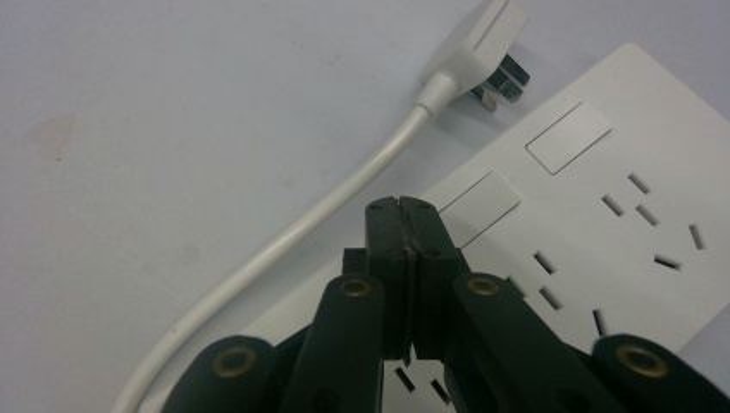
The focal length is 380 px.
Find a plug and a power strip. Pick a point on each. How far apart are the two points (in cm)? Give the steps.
Plug: at (472, 66), depth ~ 13.3 cm
Power strip: at (584, 207), depth ~ 12.3 cm
Offset in the image plane ~ 6.1 cm
Depth offset = 13.3 - 12.3 = 1.0 cm
Straight-line distance = sqrt(offset in the image plane**2 + depth offset**2) = sqrt(6.1**2 + 1.0**2) = 6.2 cm
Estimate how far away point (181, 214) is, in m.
0.155
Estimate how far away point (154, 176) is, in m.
0.160
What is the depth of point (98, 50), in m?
0.180
